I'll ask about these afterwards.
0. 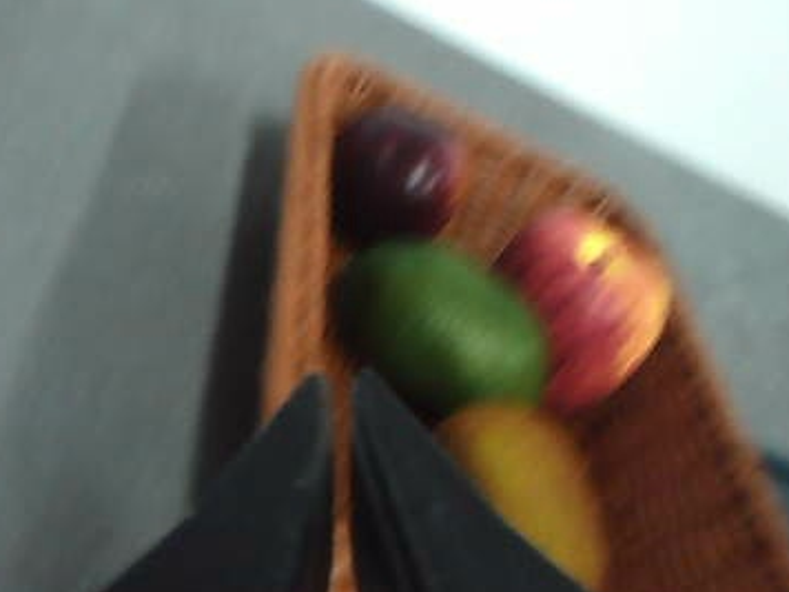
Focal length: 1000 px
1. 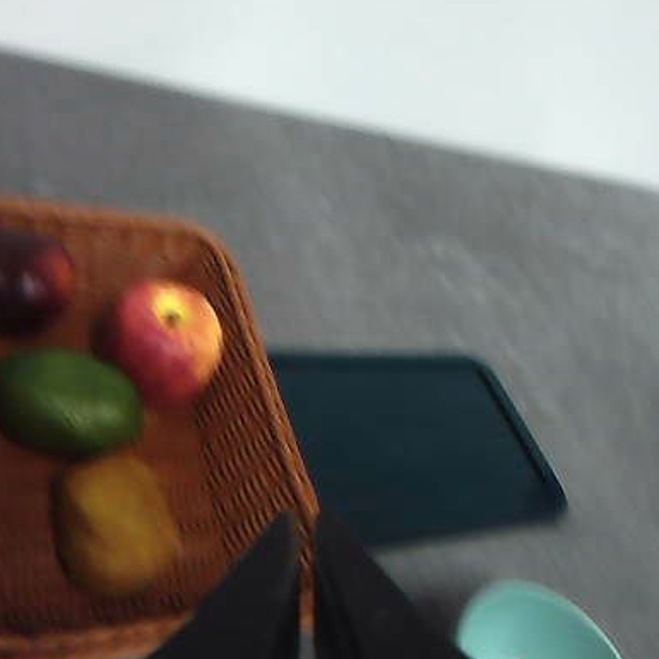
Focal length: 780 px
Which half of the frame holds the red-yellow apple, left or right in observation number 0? right
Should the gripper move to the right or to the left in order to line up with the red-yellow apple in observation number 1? left
